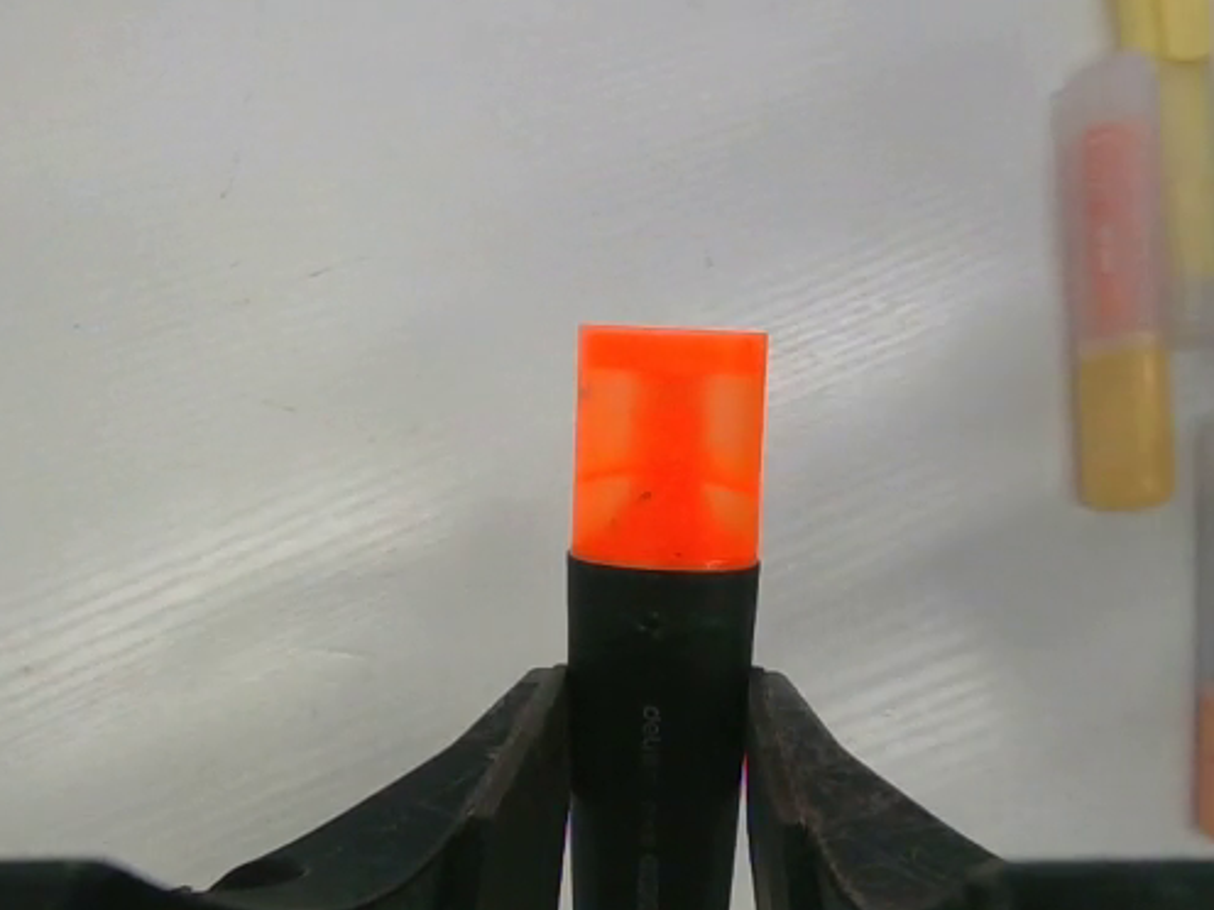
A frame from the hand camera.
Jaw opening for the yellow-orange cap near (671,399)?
It measures about 25 mm.
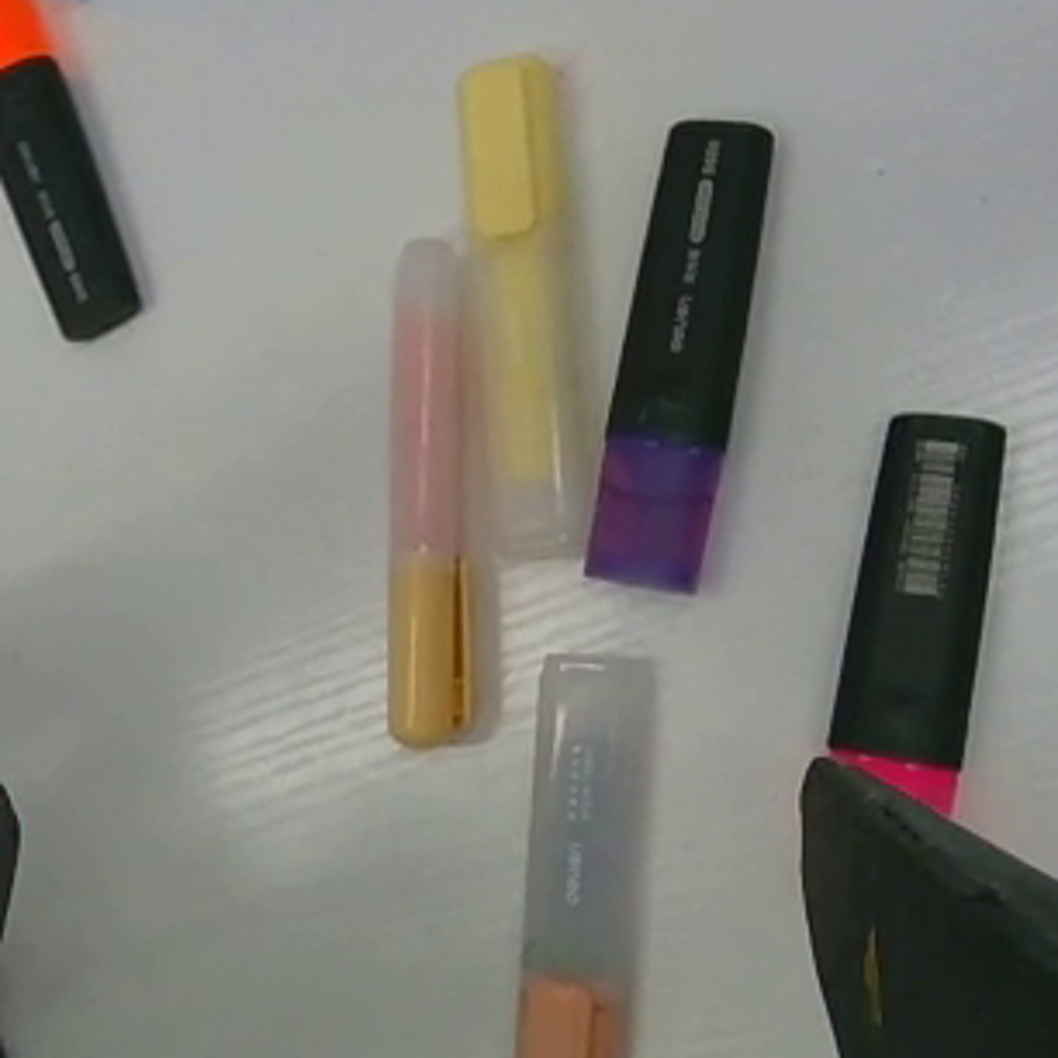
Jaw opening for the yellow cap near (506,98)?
It measures about 22 mm.
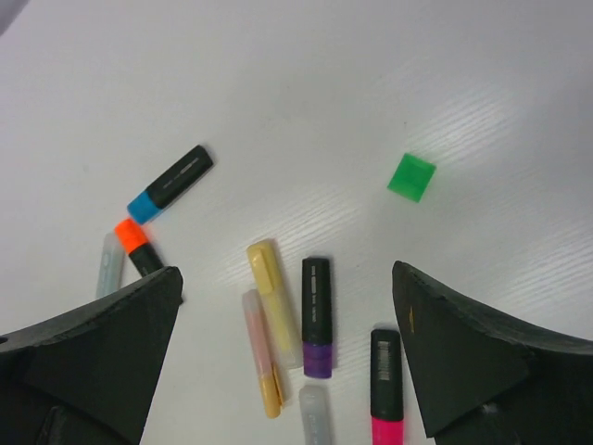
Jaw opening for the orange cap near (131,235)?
It measures about 24 mm.
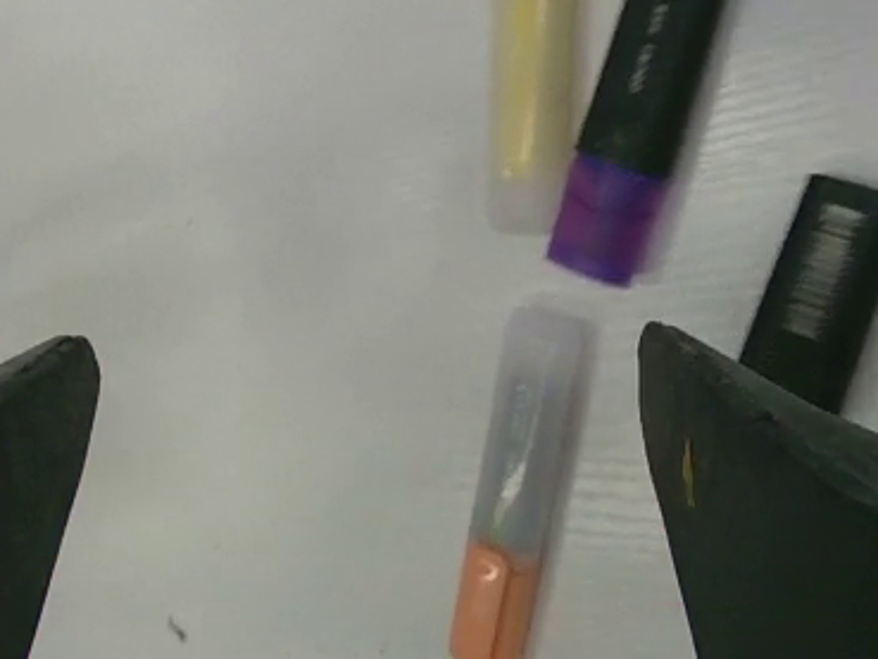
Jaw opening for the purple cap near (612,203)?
It measures about 25 mm.
